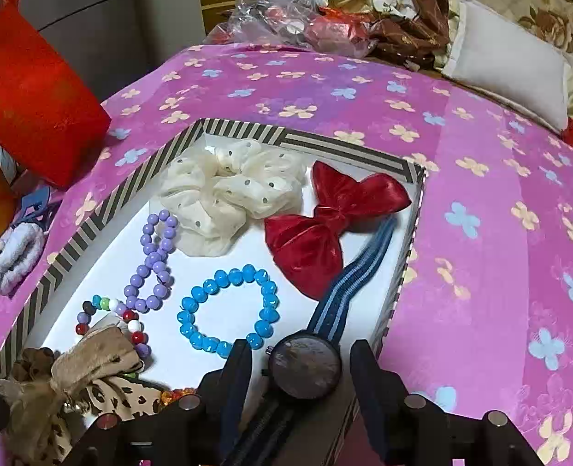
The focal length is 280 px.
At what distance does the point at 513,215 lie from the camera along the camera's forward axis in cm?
21.9

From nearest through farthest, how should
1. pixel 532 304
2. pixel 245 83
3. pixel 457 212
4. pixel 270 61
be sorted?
1. pixel 532 304
2. pixel 457 212
3. pixel 245 83
4. pixel 270 61

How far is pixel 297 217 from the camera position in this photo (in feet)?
0.622

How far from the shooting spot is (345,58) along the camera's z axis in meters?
0.540

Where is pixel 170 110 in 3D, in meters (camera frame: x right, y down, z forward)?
(-0.176, -0.193, 0.385)

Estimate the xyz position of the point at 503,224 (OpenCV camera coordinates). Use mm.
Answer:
(203, -17, 212)

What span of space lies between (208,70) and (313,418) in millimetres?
575

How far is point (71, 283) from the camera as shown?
0.180m

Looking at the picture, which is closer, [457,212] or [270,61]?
[457,212]

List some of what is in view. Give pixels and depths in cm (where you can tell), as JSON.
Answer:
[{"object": "striped box", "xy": [77, 235], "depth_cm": 18.0}, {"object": "cream scrunchie", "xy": [225, 188], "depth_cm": 19.2}, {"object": "red bow", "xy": [331, 225], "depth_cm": 18.7}, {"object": "dark round watch", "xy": [305, 373], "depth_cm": 12.9}, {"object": "white pillow", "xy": [510, 68]}, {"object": "red bag", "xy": [17, 87]}]

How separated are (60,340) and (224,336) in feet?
0.459

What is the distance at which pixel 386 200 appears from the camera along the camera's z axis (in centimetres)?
18.5

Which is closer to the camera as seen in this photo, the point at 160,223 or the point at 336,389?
the point at 336,389

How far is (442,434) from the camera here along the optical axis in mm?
52

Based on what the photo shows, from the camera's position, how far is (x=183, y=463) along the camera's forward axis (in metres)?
0.047

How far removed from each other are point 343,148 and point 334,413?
19.6cm

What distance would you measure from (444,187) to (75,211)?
1.265 ft

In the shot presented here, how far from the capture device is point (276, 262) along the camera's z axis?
18.4 cm
